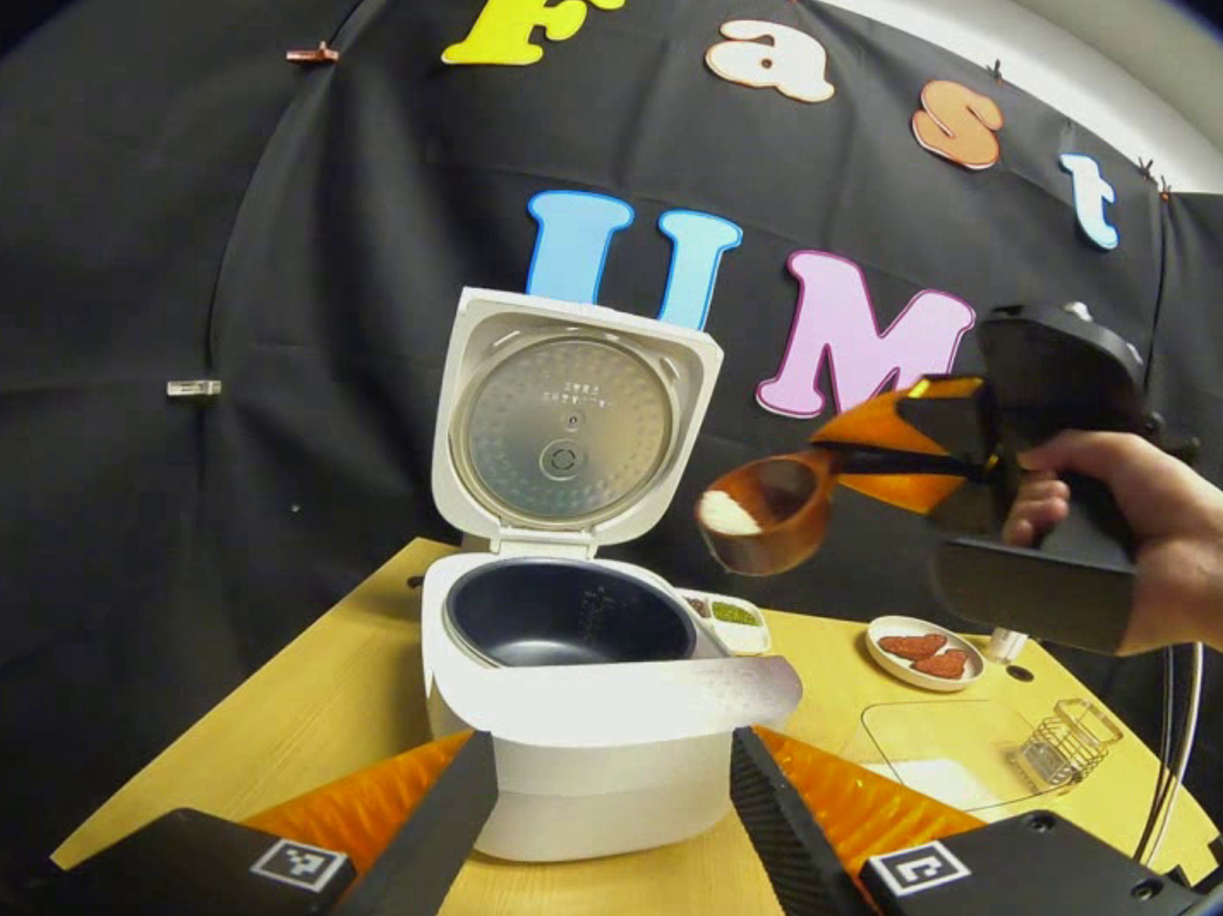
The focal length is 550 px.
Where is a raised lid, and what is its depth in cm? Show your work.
Location: (572, 419)
Endpoints: (438, 407), (687, 457)
Span in pixels = √((687 − 438)² + (457 − 407)²) = 254 px
Physical span ≈ 23.1 cm
Distance = focal length × physical span / span in pixels = 550 × 23.1 / 254 = 50.0 cm
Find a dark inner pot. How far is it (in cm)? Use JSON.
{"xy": [558, 616], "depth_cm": 53.4}
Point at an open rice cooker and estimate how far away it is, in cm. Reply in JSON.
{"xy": [592, 685], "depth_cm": 28.6}
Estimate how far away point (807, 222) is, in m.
0.73
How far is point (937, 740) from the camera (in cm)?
47.6
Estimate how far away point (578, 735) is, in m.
0.25
